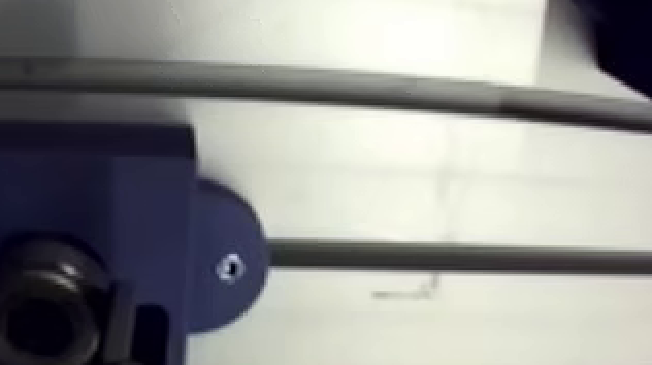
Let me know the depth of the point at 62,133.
191mm.

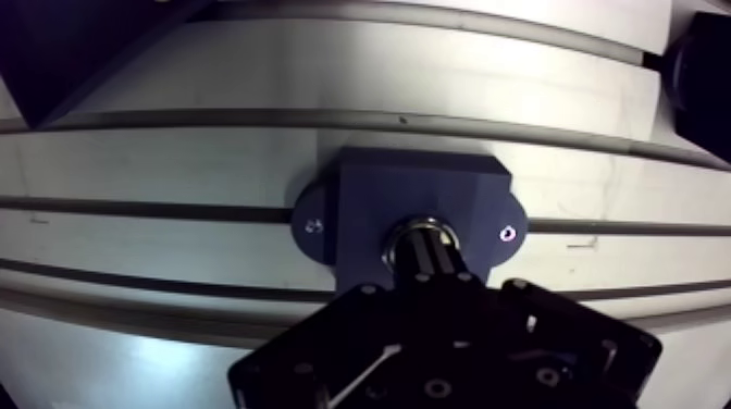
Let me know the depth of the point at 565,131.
194mm.

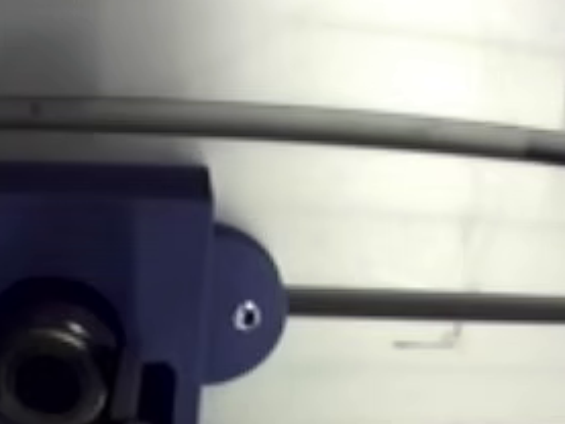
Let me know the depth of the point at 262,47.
190mm.

